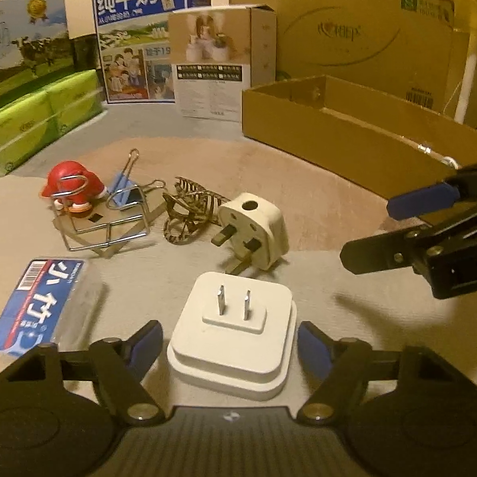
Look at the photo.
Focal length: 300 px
The estimated depth of the blue label @ 29,320 from the camera is 140 millimetres.
Width-wise, the square white charger comes in at 59 millimetres.
Given the red figurine and the square white charger, the farther one from the lens is the red figurine.
